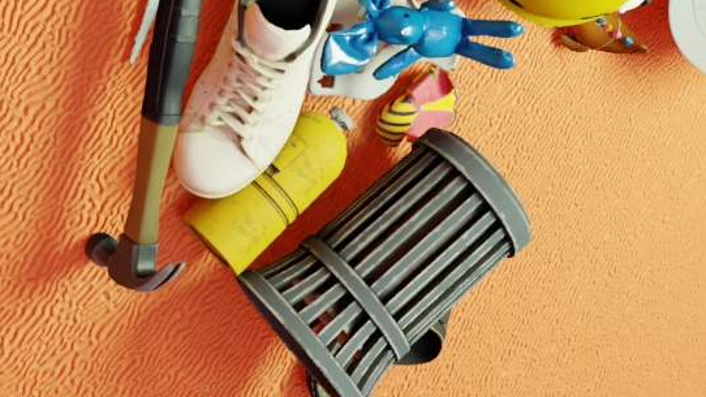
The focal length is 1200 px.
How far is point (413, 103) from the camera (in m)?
1.120
